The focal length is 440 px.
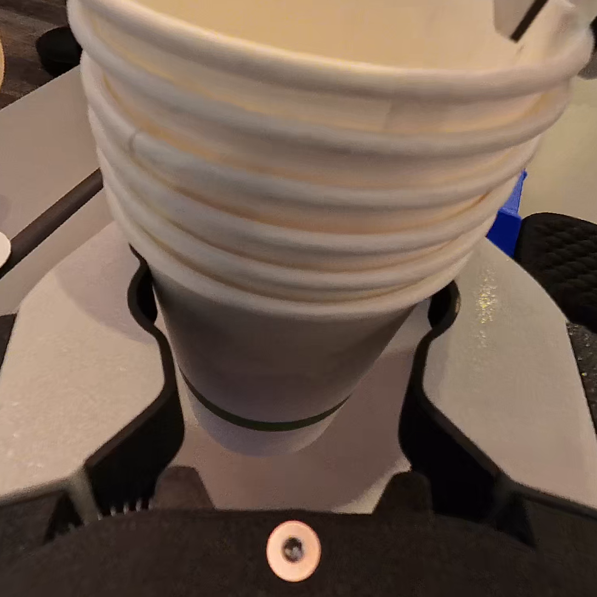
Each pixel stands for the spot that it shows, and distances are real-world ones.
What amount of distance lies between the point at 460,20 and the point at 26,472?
4.83 inches

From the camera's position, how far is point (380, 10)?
4.25 inches

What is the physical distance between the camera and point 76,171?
431 mm

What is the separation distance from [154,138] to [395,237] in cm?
3.8

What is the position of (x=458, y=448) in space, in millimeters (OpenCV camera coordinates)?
(24, 21, 69)

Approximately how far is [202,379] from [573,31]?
0.352 feet

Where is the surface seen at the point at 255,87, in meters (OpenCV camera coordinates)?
(-0.005, -0.025, 0.048)

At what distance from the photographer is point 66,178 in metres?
0.424

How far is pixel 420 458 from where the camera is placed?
78mm

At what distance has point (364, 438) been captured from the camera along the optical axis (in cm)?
31.2

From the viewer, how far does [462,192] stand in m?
0.062

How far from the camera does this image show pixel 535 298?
0.095m

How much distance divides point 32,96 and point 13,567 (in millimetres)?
589

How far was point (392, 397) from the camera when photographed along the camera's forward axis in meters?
0.331

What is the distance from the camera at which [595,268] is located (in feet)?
1.313

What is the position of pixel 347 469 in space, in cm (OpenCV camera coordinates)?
(3.1, 10.6, 30.0)
